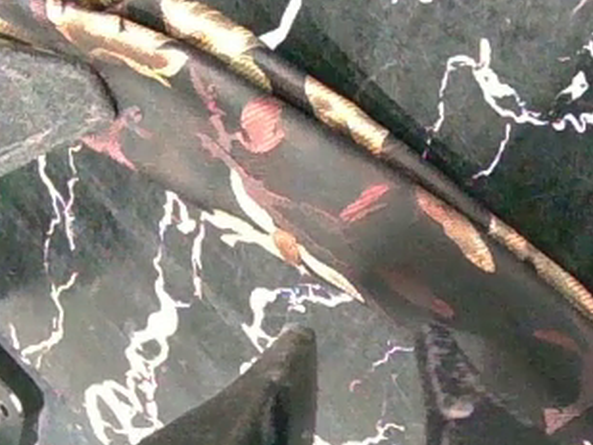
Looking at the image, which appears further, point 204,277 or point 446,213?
point 204,277

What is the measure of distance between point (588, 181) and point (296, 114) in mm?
54

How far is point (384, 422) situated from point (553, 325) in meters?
0.068

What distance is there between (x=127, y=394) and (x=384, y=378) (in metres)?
0.111

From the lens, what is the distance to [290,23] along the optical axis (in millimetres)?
168

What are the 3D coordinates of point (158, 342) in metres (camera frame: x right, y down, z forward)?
(-0.039, 0.035, 0.249)

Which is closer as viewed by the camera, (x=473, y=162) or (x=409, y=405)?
(x=473, y=162)

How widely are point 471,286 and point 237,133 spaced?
5.2 cm

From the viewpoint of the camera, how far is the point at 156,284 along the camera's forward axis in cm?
23.7

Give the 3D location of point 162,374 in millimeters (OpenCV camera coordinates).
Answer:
(-39, 46, 254)

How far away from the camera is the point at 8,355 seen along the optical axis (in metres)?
0.327

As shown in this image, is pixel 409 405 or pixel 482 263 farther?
pixel 409 405

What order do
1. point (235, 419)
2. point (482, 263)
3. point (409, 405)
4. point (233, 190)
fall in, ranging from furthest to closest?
point (409, 405), point (233, 190), point (482, 263), point (235, 419)

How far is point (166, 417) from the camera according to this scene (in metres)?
0.263

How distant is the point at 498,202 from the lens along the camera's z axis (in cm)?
15.2

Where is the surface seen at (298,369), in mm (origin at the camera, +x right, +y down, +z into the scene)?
(1, 22, 125)

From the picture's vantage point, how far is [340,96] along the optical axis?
158 millimetres

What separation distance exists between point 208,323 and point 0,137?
0.084 meters

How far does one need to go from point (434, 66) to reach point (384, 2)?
0.58 inches

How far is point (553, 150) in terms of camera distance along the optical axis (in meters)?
0.140

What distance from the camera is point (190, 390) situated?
0.248m

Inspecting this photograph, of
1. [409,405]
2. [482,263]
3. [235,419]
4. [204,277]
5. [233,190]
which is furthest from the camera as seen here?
[204,277]

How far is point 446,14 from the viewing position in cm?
14.4
